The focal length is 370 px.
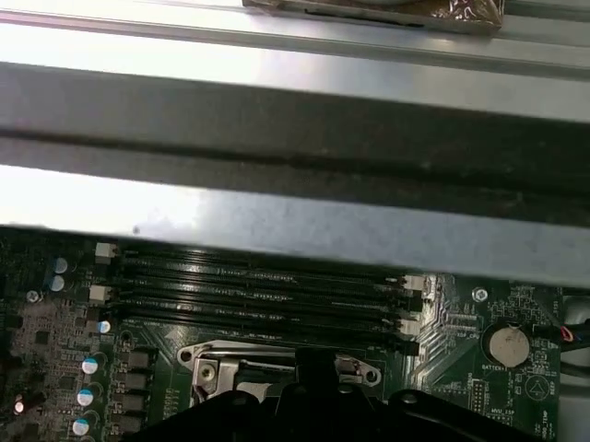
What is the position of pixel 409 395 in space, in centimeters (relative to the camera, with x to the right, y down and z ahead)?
(3.4, 5.0, 10.6)

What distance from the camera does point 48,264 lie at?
0.617 ft

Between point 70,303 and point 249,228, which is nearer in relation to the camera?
point 249,228

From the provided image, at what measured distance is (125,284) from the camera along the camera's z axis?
182 millimetres

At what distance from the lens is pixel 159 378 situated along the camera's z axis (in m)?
0.182

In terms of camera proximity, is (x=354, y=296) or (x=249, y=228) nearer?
(x=249, y=228)

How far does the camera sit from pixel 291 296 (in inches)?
7.29

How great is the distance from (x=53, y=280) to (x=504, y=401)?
0.765 ft

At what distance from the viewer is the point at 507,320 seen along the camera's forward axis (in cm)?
18.5

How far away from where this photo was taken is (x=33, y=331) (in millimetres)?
185

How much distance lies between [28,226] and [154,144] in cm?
1.7

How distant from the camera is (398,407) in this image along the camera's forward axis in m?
0.099

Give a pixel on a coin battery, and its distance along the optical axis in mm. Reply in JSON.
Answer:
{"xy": [507, 345], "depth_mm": 179}

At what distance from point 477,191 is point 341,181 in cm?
1.5

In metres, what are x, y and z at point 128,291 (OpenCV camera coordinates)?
(-0.082, 0.033, 0.183)

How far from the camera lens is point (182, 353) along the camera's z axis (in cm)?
18.4

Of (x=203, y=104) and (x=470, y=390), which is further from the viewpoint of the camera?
(x=470, y=390)

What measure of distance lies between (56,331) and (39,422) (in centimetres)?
4.5
